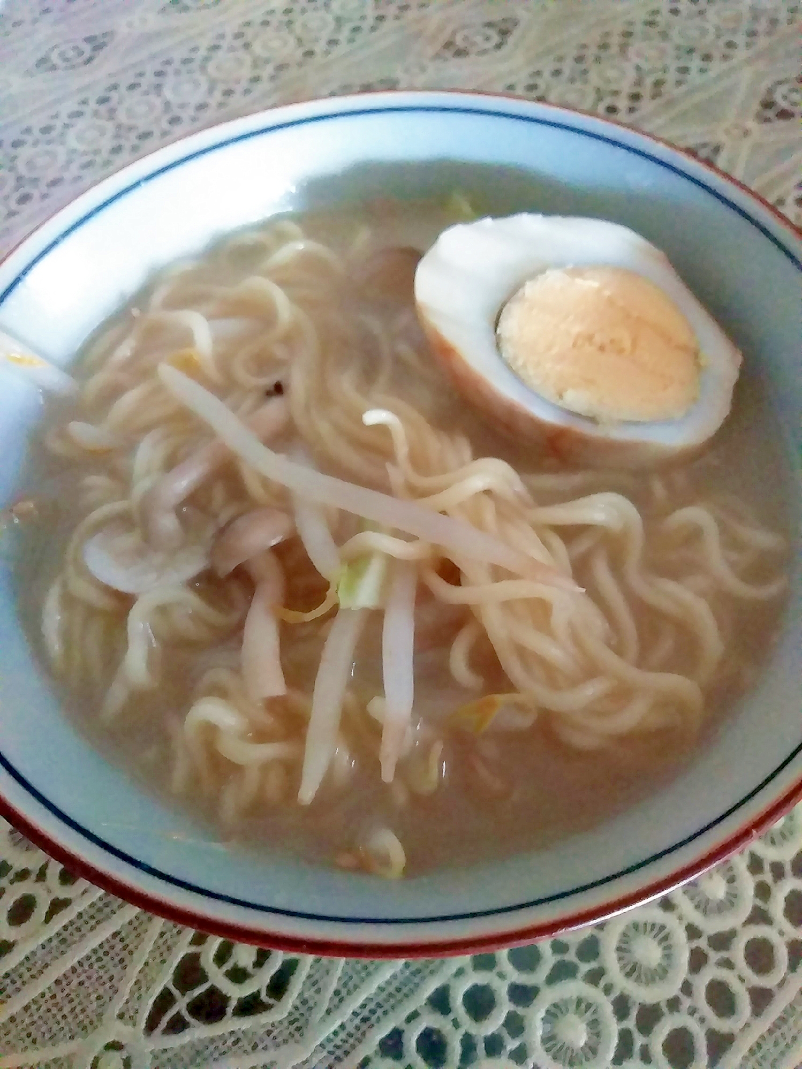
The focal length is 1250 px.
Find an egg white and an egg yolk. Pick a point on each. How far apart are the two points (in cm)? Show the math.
Egg white: at (498, 274), depth: about 22.4 cm
Egg yolk: at (601, 346), depth: about 21.4 cm
Difference in the image plane: about 2.2 cm
Depth difference = 22.4 - 21.4 = 1.0 cm
Distance = sqrt(difference in the image plane^2 + depth difference^2) = sqrt(2.2^2 + 1.0^2) = 2.4 cm
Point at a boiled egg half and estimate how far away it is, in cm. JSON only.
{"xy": [575, 339], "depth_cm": 21.5}
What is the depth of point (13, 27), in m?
0.29
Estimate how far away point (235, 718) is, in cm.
19.2
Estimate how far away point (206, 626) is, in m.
0.20
